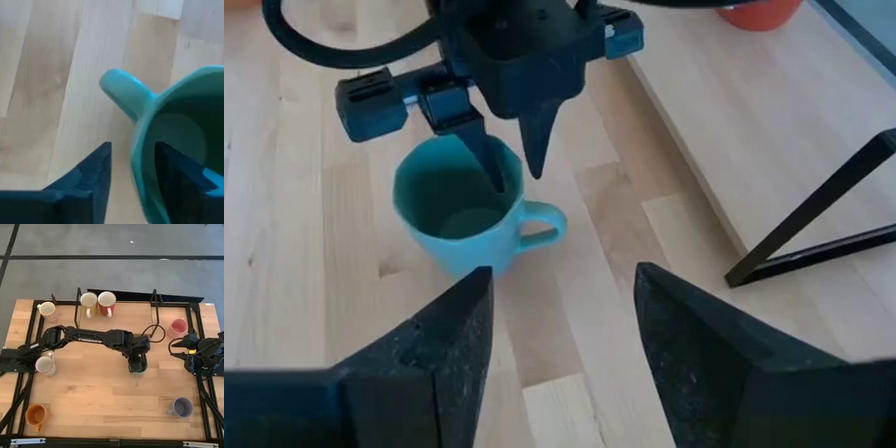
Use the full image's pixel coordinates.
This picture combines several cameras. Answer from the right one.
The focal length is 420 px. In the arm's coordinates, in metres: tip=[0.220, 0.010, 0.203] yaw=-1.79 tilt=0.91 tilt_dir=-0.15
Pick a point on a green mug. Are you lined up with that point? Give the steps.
Green mug: pixel (458, 218)
Where the gripper would land if lowered straight down: (571, 404)
Gap right in the image ≈ -0.088 m
Gap up in the image ≈ 0.146 m
Image right, in the arm's axes = (cos(yaw), sin(yaw)) = (cos(-1.79), sin(-1.79)) = (-0.217, -0.976)
Image up, in the arm's axes = (-sin(yaw), cos(yaw)) = (0.976, -0.217)
Move = gap right · image right + gap up · image up = -0.088 · (-0.217, -0.976) + 0.146 · (0.976, -0.217) = (0.162, 0.054) m
Goal = tip + move = (0.220, 0.010) + (0.162, 0.054) = (0.382, 0.064) m
Distance to move = √(0.162² + 0.054²) = 0.171 m
Lined up (within 0.02 m)? 0.171 ≥ 0.02, so no
